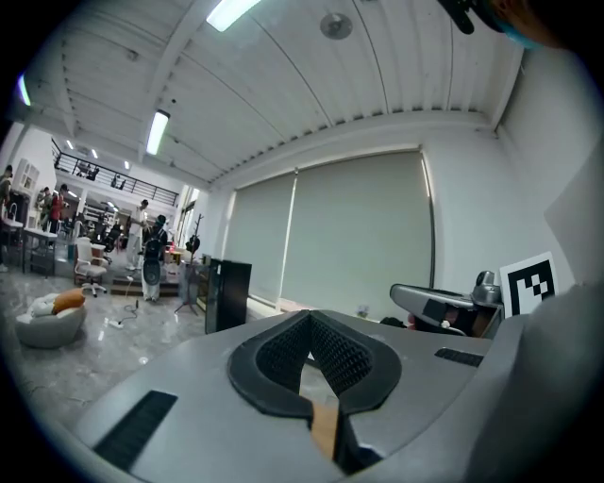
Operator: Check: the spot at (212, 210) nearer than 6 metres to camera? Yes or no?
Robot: yes
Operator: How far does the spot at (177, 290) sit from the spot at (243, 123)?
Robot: ~3.46 metres
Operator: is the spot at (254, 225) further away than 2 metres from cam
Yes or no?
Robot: yes
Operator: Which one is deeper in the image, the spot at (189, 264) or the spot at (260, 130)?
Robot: the spot at (189, 264)
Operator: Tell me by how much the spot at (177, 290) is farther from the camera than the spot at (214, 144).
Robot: ~0.52 metres
